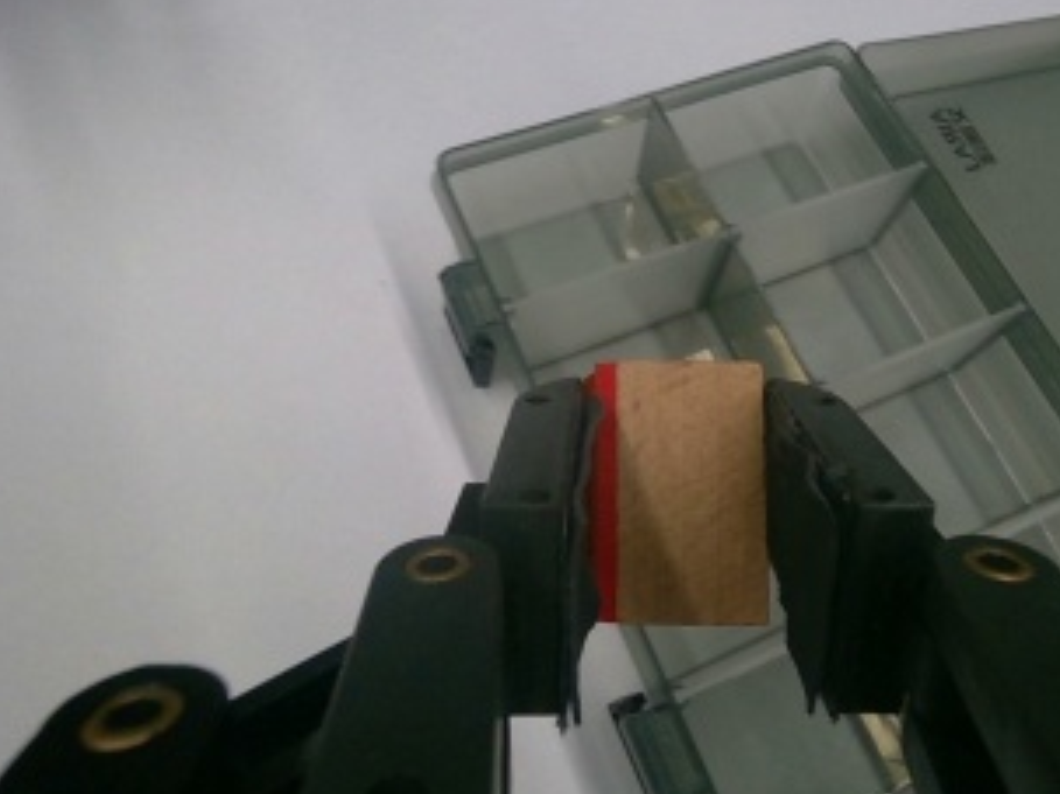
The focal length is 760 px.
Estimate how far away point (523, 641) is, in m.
0.070
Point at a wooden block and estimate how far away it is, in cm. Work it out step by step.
Pixel: (676, 466)
Edges: (676, 364), (681, 623)
Span in pixels = sqrt((681 - 676)^2 + (623 - 364)^2) = 259 px
True span: about 3.1 cm
Depth = focal length * true span / span in pixels = 760 * 3.1 / 259 = 9.1 cm
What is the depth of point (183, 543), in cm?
19.8
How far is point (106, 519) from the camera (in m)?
0.198
